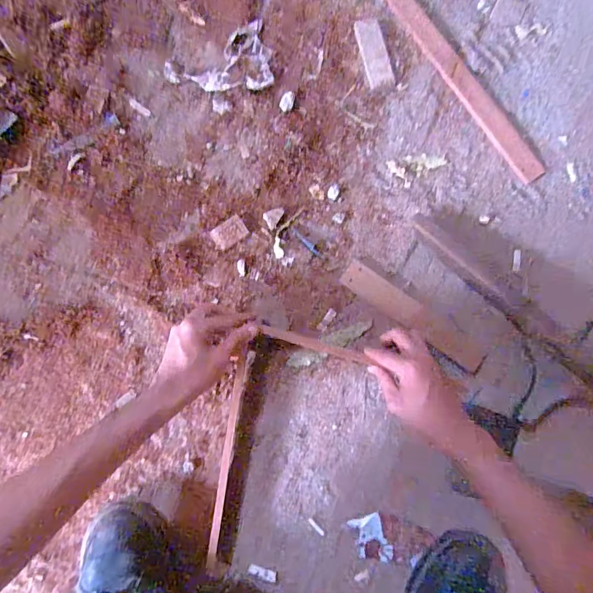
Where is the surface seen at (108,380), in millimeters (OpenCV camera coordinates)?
(-241, 108, 540)

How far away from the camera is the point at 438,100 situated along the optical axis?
0.61 meters

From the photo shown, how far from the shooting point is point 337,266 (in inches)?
22.43

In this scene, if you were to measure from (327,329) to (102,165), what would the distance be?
0.38m

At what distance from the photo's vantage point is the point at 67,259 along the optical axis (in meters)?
0.56

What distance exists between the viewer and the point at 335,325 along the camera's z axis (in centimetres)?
56.1

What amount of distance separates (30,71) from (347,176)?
18.00 inches

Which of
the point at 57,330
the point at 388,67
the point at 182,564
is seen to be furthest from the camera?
the point at 388,67

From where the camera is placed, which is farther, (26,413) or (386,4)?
(386,4)

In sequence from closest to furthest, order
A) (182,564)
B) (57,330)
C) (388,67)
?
(182,564)
(57,330)
(388,67)

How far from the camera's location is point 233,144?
587mm

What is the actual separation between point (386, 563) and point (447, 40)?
28.82 inches

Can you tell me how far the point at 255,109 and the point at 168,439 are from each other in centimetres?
46.0

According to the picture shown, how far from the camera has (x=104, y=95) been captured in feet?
1.93

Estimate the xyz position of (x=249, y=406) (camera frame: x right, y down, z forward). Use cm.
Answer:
(-6.0, 13.9, 53.5)

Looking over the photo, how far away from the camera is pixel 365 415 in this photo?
543 mm

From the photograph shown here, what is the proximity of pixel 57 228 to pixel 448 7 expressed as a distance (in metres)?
0.66

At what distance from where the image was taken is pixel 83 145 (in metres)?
0.58

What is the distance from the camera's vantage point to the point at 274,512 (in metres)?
0.52

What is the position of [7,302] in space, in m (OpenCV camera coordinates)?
(-0.377, 0.007, 0.549)

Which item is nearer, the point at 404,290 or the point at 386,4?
the point at 404,290

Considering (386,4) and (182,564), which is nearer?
(182,564)

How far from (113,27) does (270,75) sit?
0.24 m
